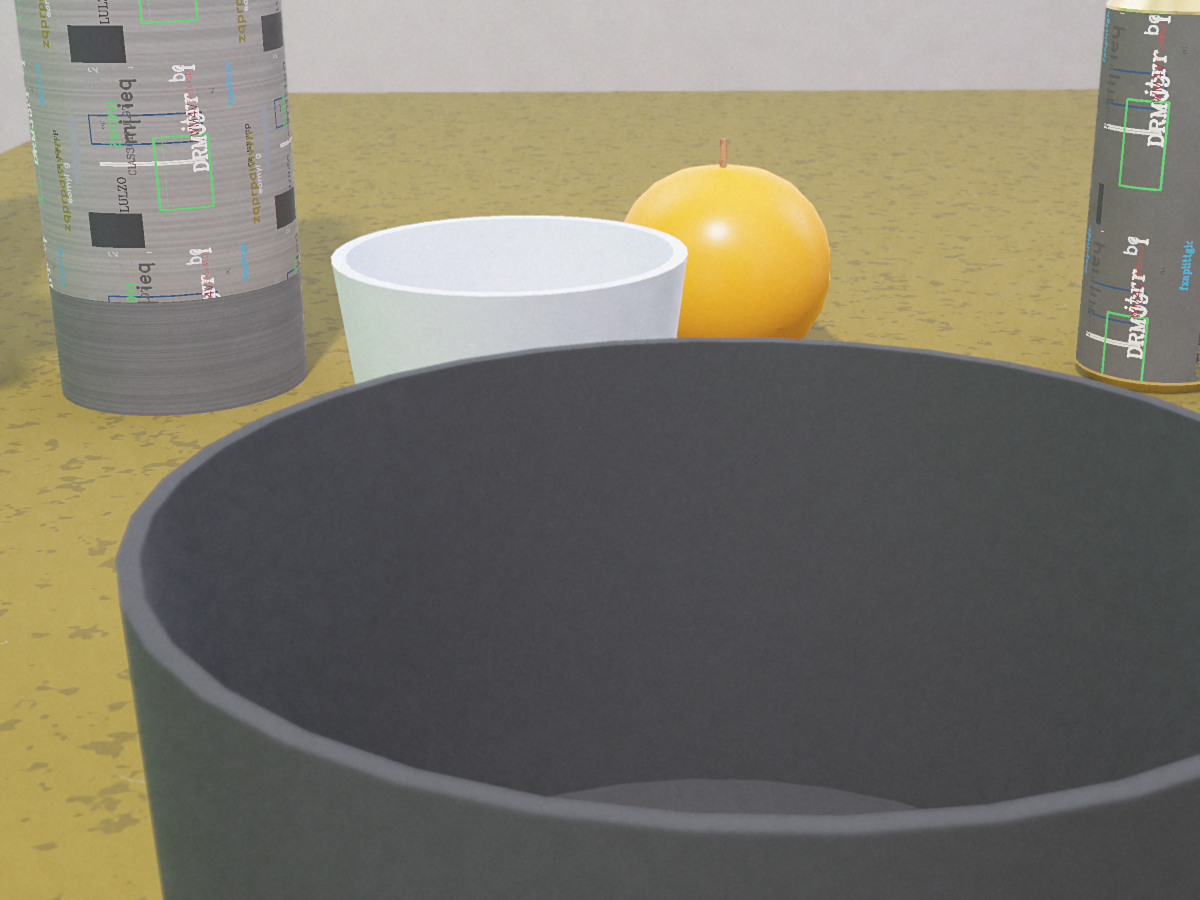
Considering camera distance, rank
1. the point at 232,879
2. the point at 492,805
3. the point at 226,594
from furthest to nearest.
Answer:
the point at 226,594
the point at 232,879
the point at 492,805

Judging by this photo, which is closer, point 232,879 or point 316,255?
point 232,879

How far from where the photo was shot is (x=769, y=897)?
0.160m

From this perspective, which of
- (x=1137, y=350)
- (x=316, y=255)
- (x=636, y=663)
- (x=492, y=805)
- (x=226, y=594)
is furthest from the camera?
(x=316, y=255)

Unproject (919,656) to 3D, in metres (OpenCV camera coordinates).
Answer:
(0.061, 0.039, 0.322)

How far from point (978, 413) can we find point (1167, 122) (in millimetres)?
301

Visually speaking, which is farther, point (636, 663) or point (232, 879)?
point (636, 663)

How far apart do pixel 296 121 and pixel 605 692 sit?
95.1cm

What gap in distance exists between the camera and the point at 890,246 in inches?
32.05

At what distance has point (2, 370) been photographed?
63.4 cm

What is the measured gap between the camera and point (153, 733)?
20.2cm

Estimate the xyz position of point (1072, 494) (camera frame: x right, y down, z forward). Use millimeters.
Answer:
(82, 8, 293)

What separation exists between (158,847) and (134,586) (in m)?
0.034

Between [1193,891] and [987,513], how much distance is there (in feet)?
0.457

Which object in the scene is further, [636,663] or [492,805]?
[636,663]

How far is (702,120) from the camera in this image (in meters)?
1.198

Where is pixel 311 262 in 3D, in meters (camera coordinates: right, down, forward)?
(-0.136, -0.088, 0.796)

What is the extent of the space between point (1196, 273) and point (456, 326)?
32.6 cm

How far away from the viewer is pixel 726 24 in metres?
2.988

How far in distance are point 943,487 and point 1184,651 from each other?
2.10 inches

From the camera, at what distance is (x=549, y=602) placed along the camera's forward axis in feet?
1.064

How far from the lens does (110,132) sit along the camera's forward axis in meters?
0.548

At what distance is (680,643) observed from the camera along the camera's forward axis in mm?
333
